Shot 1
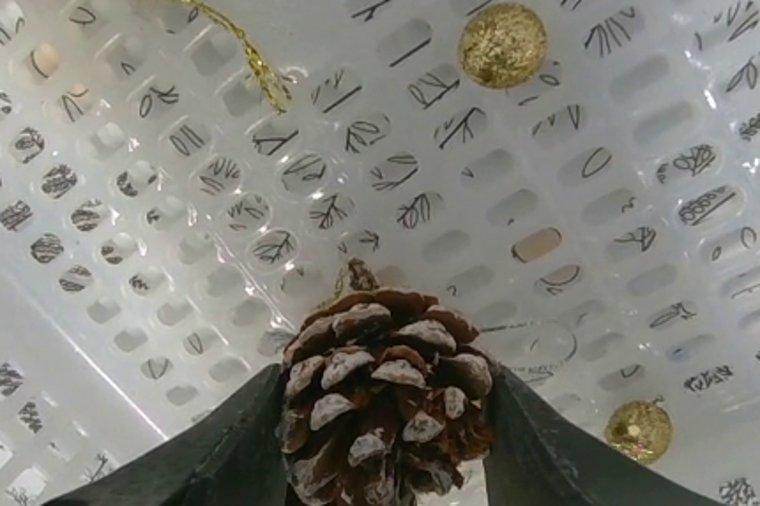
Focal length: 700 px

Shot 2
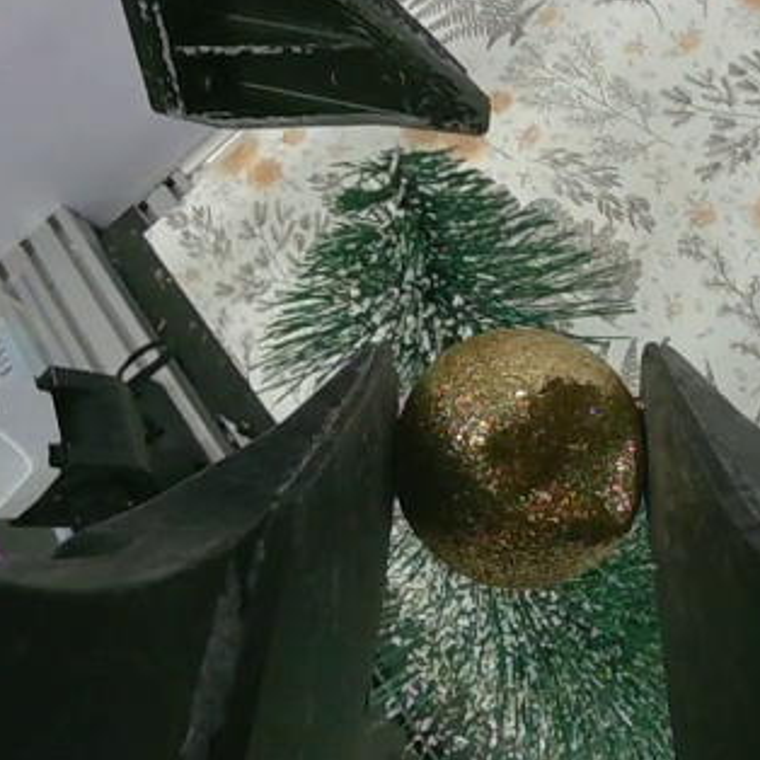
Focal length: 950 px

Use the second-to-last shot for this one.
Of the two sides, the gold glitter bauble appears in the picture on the right.
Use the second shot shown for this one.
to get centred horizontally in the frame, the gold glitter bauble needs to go left.
